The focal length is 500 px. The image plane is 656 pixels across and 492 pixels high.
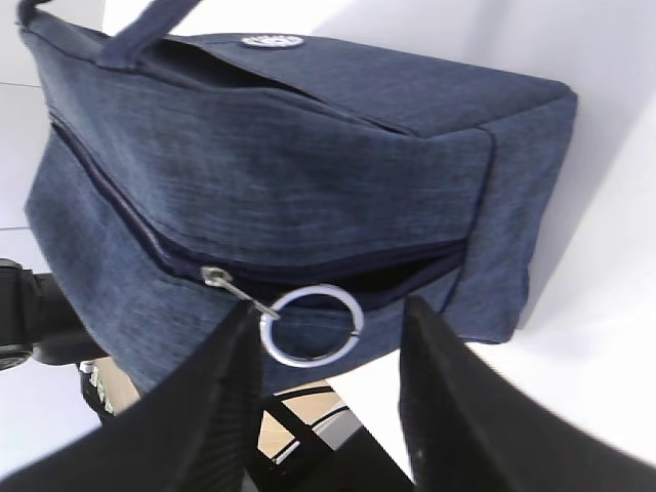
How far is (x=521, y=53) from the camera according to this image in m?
0.261

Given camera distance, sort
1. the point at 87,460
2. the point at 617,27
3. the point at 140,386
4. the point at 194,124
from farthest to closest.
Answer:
the point at 617,27 → the point at 140,386 → the point at 194,124 → the point at 87,460

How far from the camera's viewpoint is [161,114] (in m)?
0.136

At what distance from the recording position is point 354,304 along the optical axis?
6.21 inches

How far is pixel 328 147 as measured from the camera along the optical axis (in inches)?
5.57

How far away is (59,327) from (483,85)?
1.525 feet

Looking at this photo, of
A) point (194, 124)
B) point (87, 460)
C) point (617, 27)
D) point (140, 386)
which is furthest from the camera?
point (617, 27)

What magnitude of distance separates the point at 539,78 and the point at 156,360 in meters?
0.208

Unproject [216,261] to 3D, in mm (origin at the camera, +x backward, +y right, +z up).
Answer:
(-146, -33, -10)

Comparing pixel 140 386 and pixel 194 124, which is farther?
pixel 140 386

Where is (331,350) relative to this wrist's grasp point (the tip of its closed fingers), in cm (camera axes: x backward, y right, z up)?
(-4.2, 0.2, -1.4)

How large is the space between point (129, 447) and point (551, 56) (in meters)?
0.254

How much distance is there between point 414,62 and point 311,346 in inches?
6.43

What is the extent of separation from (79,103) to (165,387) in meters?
0.127

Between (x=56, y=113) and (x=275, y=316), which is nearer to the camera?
(x=275, y=316)

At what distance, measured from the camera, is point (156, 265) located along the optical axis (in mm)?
156

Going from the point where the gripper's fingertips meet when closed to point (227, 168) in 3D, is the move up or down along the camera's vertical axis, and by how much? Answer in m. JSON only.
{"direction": "up", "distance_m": 0.041}

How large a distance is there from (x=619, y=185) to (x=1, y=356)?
510 millimetres

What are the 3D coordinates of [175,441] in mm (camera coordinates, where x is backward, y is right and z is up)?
(-66, -20, -28)

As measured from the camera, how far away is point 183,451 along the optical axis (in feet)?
0.207

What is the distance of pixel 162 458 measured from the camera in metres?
0.061

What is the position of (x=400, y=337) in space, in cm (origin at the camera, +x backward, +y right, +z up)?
(-11.0, 1.5, -2.4)

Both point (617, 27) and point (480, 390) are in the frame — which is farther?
point (617, 27)

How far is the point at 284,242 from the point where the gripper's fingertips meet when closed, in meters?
0.033

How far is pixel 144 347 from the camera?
16.4cm

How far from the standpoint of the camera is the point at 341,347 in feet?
0.537

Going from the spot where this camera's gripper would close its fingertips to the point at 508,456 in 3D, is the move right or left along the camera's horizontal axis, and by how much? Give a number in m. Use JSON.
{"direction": "right", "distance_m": 0.023}
